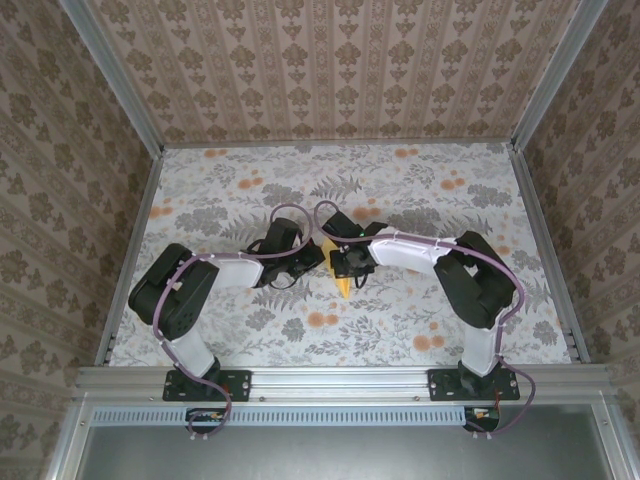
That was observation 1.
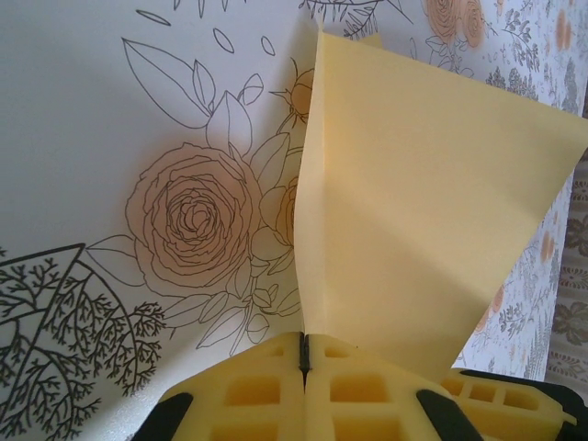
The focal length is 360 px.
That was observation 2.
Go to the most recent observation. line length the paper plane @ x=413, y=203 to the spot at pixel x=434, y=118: 28 mm
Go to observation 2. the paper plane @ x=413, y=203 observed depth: 115 mm
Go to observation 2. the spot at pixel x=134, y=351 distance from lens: 88 mm
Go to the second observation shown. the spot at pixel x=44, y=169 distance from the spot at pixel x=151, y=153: 22 mm
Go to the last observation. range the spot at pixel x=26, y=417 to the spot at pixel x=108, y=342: 20 mm
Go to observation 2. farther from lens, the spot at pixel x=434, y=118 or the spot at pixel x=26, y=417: the spot at pixel x=434, y=118
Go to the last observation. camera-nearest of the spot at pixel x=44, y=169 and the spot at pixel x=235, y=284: the spot at pixel x=44, y=169
